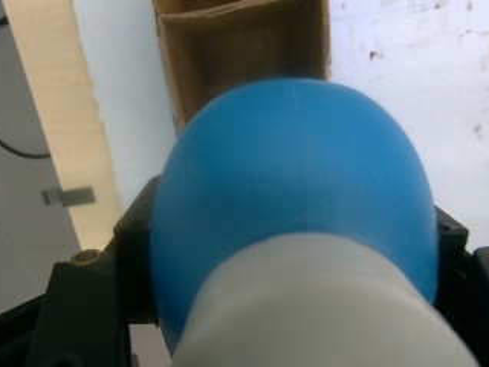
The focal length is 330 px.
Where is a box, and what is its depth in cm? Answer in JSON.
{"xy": [234, 43], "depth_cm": 33.9}
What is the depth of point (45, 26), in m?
0.36
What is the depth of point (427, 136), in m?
0.36
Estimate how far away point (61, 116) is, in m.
0.39
